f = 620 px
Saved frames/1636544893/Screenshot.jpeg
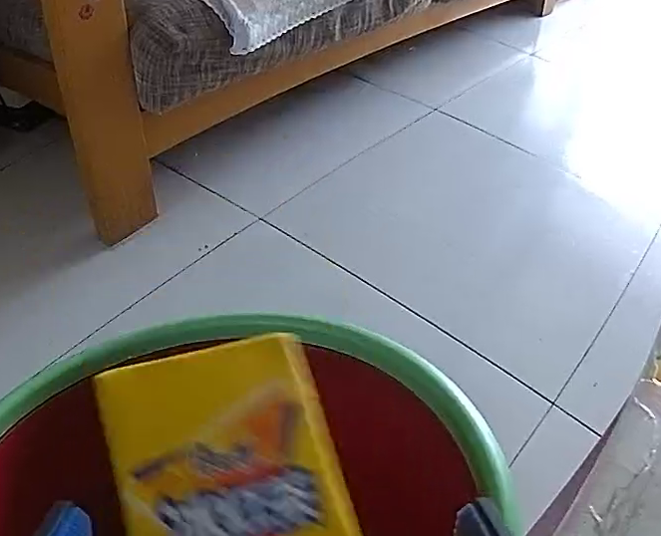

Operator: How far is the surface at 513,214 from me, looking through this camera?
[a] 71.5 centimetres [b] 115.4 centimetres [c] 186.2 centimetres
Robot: [b] 115.4 centimetres
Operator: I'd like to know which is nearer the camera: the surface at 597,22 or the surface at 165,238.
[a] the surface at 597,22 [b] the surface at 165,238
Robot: [b] the surface at 165,238
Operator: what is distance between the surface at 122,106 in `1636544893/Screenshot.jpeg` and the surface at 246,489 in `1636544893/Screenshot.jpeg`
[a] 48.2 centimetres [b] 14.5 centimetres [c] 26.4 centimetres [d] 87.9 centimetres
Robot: [d] 87.9 centimetres
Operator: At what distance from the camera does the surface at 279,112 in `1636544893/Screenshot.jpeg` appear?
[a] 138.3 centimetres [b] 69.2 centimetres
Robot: [a] 138.3 centimetres
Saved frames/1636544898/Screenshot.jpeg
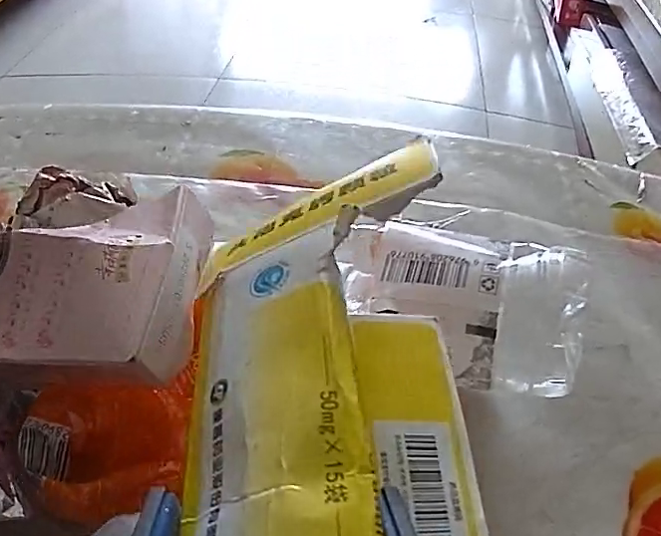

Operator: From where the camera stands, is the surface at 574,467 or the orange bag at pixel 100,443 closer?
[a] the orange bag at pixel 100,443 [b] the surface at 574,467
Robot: [a] the orange bag at pixel 100,443
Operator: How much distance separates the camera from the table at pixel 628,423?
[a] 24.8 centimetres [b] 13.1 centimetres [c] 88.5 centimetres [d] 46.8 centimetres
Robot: [a] 24.8 centimetres
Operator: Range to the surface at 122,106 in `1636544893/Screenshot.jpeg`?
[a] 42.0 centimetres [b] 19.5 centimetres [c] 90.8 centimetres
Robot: [c] 90.8 centimetres
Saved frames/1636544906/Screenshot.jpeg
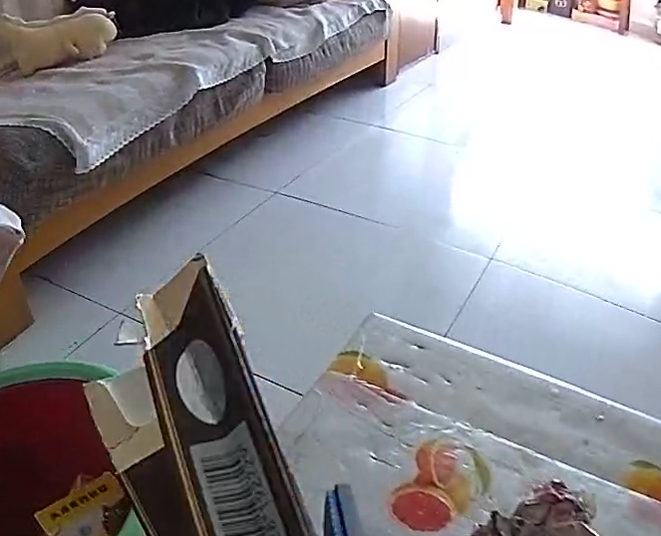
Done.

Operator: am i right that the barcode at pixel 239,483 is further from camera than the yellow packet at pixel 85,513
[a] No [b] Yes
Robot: [a] No
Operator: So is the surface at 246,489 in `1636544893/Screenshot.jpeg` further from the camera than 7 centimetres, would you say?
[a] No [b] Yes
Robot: [b] Yes
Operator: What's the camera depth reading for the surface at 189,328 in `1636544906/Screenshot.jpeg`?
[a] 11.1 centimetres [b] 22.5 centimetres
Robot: [a] 11.1 centimetres
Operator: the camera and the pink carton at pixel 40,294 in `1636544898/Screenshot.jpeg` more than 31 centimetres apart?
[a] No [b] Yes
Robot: [a] No
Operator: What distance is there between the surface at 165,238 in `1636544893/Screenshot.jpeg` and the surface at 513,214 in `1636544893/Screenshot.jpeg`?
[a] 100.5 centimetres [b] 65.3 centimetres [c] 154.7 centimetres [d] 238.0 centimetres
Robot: [b] 65.3 centimetres
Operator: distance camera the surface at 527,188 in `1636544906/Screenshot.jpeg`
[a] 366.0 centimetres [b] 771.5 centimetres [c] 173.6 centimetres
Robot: [c] 173.6 centimetres
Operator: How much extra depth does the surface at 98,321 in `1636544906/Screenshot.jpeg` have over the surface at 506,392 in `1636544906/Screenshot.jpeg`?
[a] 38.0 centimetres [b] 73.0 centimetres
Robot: [b] 73.0 centimetres
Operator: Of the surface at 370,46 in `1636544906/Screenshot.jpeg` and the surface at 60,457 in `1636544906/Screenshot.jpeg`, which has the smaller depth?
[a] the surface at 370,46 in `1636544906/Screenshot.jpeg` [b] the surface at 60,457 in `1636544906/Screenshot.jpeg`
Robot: [b] the surface at 60,457 in `1636544906/Screenshot.jpeg`
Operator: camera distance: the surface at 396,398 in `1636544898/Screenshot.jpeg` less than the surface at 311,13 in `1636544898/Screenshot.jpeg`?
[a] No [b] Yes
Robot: [b] Yes
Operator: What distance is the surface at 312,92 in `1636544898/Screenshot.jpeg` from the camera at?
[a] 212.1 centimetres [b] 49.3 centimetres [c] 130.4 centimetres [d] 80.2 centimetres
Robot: [c] 130.4 centimetres
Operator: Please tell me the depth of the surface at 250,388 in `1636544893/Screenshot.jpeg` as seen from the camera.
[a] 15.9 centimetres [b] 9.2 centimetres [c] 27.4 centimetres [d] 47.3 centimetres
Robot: [a] 15.9 centimetres
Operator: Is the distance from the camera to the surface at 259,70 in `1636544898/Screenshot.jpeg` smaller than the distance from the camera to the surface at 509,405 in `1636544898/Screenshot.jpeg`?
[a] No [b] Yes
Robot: [a] No
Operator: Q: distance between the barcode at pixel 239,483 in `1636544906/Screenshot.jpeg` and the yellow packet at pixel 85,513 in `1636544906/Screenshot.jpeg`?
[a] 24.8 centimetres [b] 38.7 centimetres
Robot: [b] 38.7 centimetres
